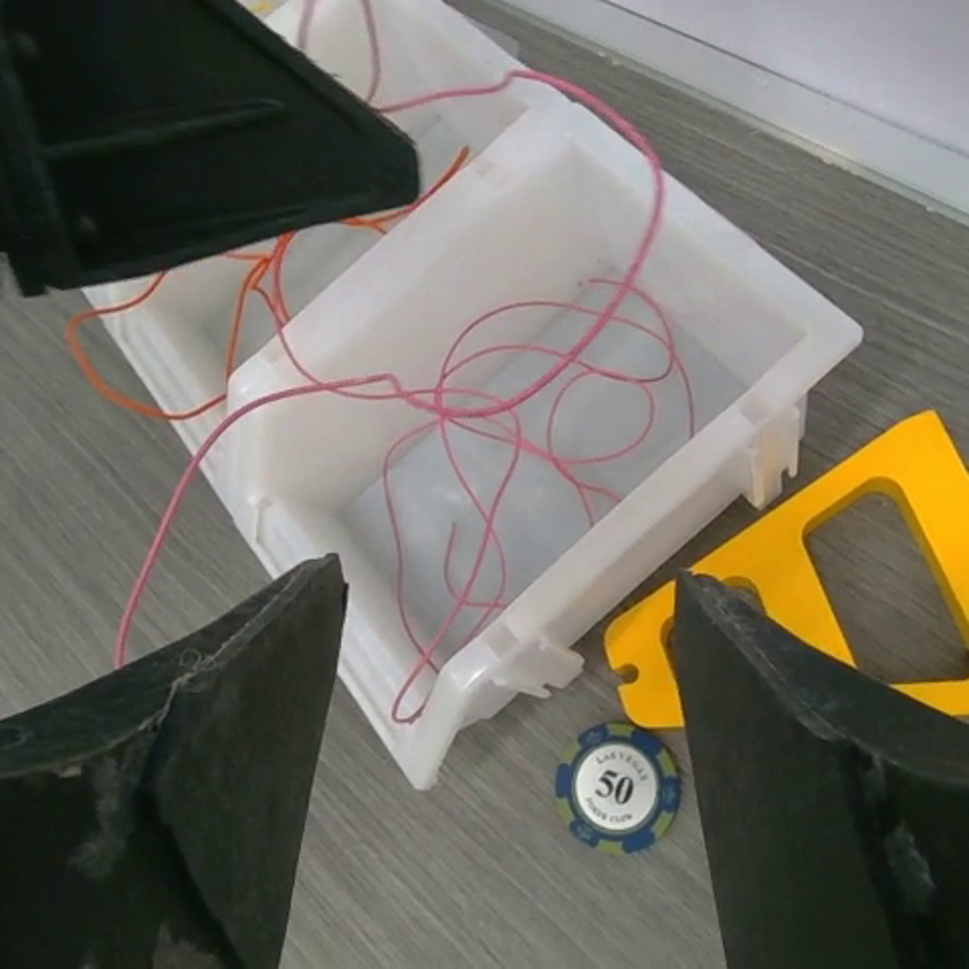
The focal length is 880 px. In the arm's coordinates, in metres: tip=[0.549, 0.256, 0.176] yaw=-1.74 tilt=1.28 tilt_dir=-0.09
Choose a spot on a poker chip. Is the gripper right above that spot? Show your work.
Poker chip: pixel (620, 782)
Going straight down, the gripper lands at: (629, 703)
Offset right in the image ≈ -0.005 m
Offset up in the image ≈ -0.023 m
Image right, in the arm's axes = (cos(yaw), sin(yaw)) = (cos(-1.74), sin(-1.74)) = (-0.168, -0.986)
Image up, in the arm's axes = (-sin(yaw), cos(yaw)) = (0.986, -0.168)
Move = offset right · image right + offset up · image up = -0.005 · (-0.168, -0.986) + (-0.023) · (0.986, -0.168) = (-0.022, 0.009) m
New position = tip + move = (0.549, 0.256) + (-0.022, 0.009) = (0.527, 0.265) m
Length of the move = √((-0.022)² + 0.009²) = 0.024 m
Lined up (within 0.02 m)? 0.024 ≥ 0.02, so no
